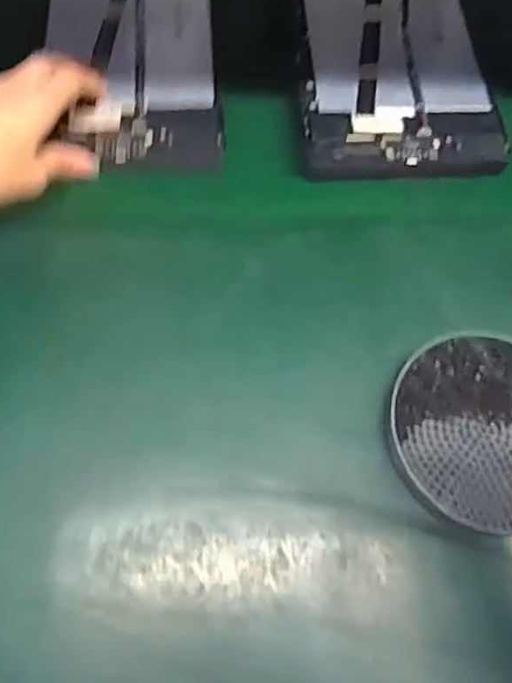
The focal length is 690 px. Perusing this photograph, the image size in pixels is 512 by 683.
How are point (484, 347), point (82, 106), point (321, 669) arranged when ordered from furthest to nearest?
point (82, 106), point (484, 347), point (321, 669)

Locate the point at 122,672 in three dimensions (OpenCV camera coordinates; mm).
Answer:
(-79, 188, 438)

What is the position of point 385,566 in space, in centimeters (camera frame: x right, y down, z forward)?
(7.0, 12.1, 41.5)

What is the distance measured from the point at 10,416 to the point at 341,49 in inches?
14.27

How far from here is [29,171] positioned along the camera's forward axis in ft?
1.388

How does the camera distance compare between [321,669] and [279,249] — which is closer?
[321,669]

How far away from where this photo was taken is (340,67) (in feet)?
1.690

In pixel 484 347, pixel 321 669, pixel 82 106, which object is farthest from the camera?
pixel 82 106

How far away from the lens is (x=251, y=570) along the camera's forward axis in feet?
1.346

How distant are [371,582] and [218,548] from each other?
0.086m

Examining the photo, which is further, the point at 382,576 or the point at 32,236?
the point at 32,236

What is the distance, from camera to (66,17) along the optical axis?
523mm

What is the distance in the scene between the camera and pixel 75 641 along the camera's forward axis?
436 millimetres

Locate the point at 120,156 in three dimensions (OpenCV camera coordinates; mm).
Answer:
(-99, -135, 485)

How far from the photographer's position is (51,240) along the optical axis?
0.464m

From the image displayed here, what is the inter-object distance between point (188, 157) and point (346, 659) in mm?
328

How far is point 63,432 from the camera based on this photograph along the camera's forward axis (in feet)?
1.491

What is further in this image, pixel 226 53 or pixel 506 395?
pixel 226 53

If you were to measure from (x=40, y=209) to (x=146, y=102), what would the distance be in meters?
0.115

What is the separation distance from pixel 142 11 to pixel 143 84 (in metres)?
0.080

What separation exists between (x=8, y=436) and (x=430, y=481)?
25.6 cm

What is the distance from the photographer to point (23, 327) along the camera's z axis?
454 millimetres

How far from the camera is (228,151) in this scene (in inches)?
19.54
